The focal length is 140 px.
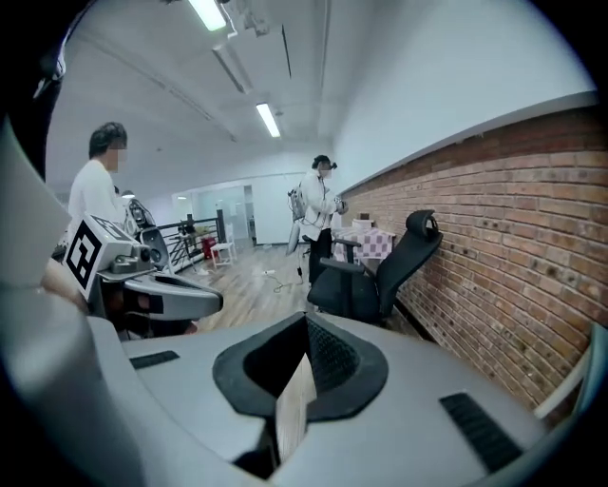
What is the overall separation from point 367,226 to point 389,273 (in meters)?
1.118

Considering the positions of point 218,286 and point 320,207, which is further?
point 218,286

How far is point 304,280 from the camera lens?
7.082ft

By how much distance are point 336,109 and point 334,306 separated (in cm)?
351.8

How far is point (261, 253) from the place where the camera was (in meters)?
3.696

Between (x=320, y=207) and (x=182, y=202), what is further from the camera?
(x=182, y=202)

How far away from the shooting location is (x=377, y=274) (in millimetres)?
1096

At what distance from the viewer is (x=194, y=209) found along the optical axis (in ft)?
14.722

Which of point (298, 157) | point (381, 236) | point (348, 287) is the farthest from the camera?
point (298, 157)

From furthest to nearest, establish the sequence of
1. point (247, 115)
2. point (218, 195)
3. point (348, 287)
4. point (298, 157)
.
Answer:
point (218, 195) > point (298, 157) > point (247, 115) > point (348, 287)

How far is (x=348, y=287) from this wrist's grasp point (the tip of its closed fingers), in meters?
0.704

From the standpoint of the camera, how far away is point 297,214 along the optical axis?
63.92 inches

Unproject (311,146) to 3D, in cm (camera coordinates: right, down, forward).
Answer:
(17.5, -280.0, 373.3)

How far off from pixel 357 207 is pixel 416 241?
6.251 ft

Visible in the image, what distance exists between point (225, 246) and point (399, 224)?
122.84 inches

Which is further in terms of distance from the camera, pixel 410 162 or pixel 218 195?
pixel 218 195

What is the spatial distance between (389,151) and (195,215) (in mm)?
5963

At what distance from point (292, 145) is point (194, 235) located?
3.538 meters

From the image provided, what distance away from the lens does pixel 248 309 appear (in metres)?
1.487

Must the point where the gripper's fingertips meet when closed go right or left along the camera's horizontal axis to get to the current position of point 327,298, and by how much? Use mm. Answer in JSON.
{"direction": "right", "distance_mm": 149}

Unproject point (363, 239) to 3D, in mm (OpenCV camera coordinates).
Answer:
(587, -28, 1388)

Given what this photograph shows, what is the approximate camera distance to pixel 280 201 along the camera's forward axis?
4.113m

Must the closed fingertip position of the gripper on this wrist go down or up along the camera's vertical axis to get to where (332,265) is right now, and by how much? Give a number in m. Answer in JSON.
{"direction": "down", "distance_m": 0.069}

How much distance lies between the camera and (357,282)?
3.615 feet

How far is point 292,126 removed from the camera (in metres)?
3.089

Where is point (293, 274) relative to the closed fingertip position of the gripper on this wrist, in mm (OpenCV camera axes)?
(-197, 496, 2282)

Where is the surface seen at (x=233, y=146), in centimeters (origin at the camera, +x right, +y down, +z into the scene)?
(-219.4, -290.3, 365.0)
